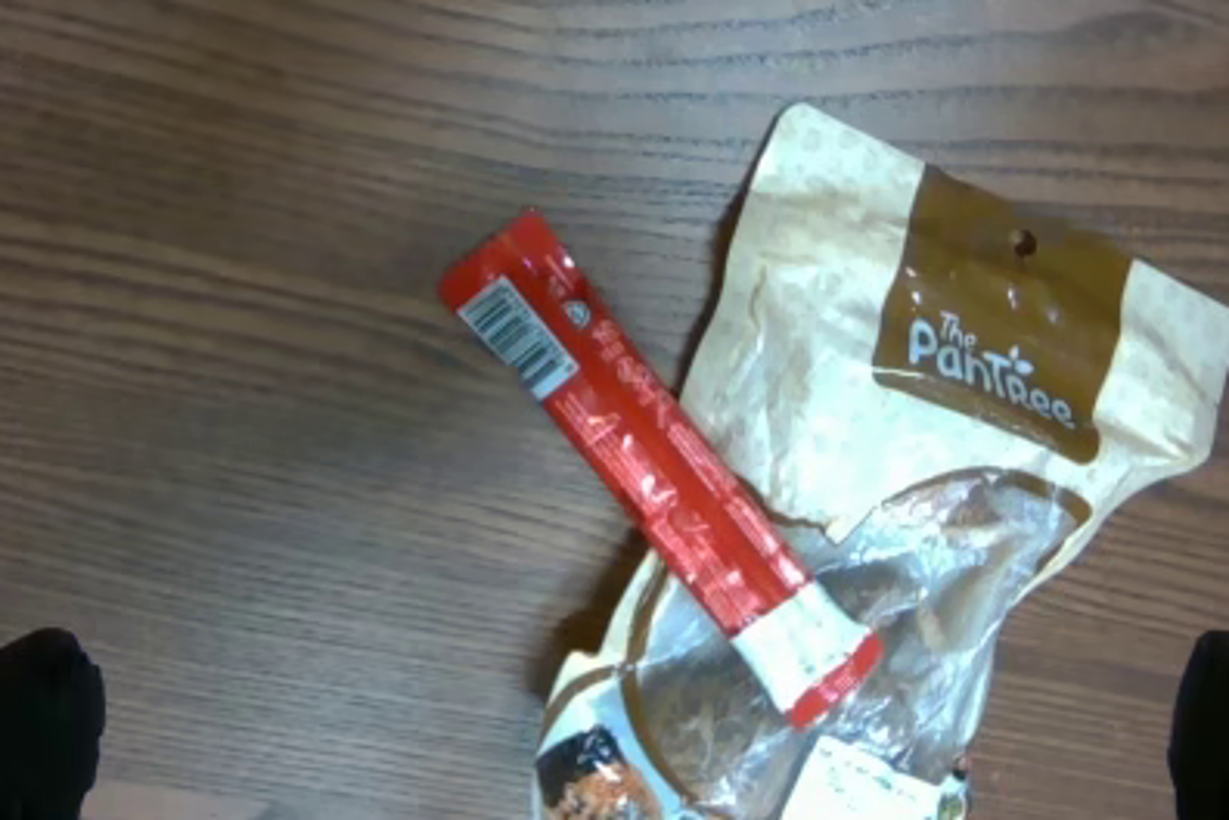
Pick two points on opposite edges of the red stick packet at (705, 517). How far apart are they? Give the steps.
True span ≈ 15.8 cm
Endpoints: (482, 247), (848, 690)
Span in the image = sqrt((848 - 482)^2 + (690 - 247)^2) = 575 px
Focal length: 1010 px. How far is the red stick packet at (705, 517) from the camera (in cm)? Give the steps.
Depth = focal length * true span / span in the image = 1010 * 15.8 / 575 = 27.8 cm
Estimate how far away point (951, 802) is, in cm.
29.7
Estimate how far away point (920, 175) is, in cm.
27.8
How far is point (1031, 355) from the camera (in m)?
0.273
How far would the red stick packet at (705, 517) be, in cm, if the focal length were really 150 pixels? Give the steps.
Depth = focal length * true span / span in the image = 150 * 15.8 / 575 = 4.1 cm
